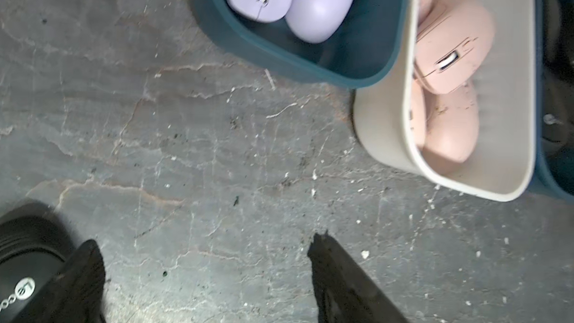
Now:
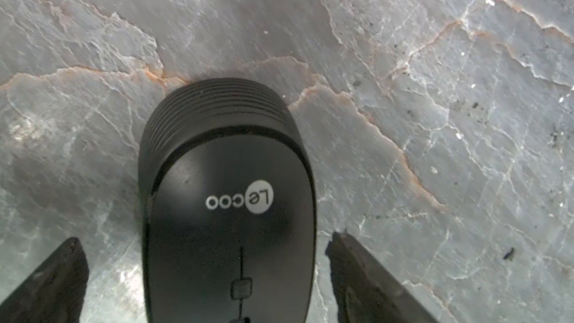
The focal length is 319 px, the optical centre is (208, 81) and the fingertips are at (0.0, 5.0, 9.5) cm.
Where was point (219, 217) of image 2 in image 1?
[4, 314]
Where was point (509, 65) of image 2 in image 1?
[186, 101]
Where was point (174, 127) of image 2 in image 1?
out of view
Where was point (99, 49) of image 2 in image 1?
out of view
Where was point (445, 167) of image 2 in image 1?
[173, 180]
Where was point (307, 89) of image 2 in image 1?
[62, 193]
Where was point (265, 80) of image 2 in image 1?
[32, 205]
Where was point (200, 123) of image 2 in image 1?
out of view
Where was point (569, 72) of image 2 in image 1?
[226, 83]
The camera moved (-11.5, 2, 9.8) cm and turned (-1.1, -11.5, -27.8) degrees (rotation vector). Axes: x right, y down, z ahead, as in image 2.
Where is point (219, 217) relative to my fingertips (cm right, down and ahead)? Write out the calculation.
Match in image 1: (4, 314)
Lens distortion: small
With the camera's turn undone = (4, 314) rotated by (1.1, 11.5, 27.8) degrees = (15, 186)
Disparity in x = 15 - 219 = -204 px
Pixels from centre = 15 - 208 = -193 px
Depth = (focal length * move right - pixels from centre * move ahead) / disparity = (319 * (-11.5) - (-193) * 9.8) / (-204) = (-3668.5 - (-1891.4)) / (-204) = -1777.1 / (-204) = 8.7 cm
Right of the camera ≈ 0.3 cm
Down from the camera ≈ 3.5 cm
From the fingertips = (right, down, depth) - fingertips = (0.3, 3.5, 8.7) - (0.0, 5.0, 9.5) = (0.3, -1.5, -0.8) cm
Is that point where the fingertips would close? maybe
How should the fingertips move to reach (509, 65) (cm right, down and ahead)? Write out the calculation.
Match in image 1: (186, 101)
Lens distortion: small
With the camera's turn undone = (186, 101) rotated by (1.1, 11.5, 27.8) degrees = (242, 98)
Disparity in x = 242 - 509 = -267 px
Pixels from centre = 242 - 208 = 34 px
Depth = (focal length * move right - pixels from centre * move ahead) / disparity = (319 * (-11.5) - 34 * 9.8) / (-267) = (-3668.5 - 333.2) / (-267) = -4001.7 / (-267) = 15.0 cm
Right of the camera = (x - centre x) * depth / focal length = (509 - 208) * 15.0 / 319 = 14.2 cm
Down from the camera = (y - centre y) * depth / focal length = (65 - 81) * 15.0 / 319 = -0.8 cm
From the fingertips = (right, down, depth) - fingertips = (14.2, -0.8, 15.0) - (0.0, 5.0, 9.5) = (14.2, -5.8, 5.5) cm
Is that point where the fingertips would close? no
